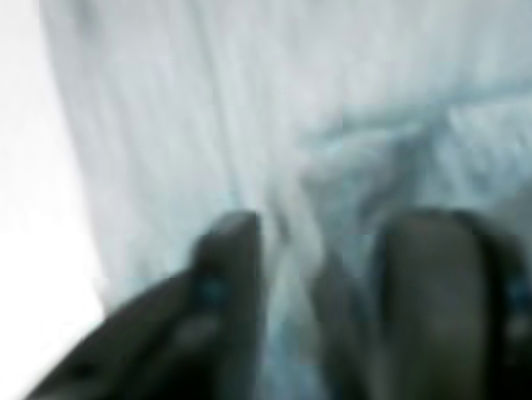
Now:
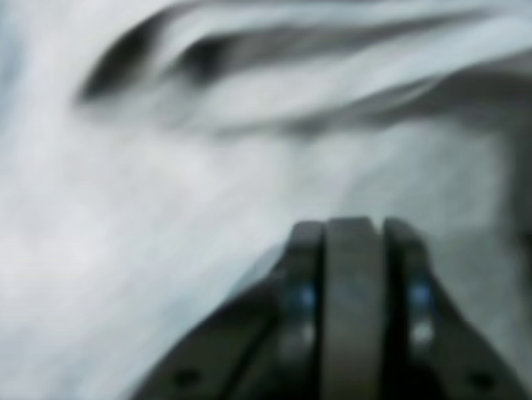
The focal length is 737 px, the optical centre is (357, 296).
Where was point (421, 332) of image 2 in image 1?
on the gripper
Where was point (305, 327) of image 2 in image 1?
on the gripper
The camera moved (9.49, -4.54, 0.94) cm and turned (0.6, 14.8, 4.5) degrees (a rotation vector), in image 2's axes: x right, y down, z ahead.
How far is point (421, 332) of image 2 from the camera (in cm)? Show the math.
Same point in image 1: it moves with the camera, so can't triangulate
Depth ~ 9.5 cm
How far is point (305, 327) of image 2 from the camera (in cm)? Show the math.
Same point in image 1: it moves with the camera, so can't triangulate
Depth ~ 9.7 cm
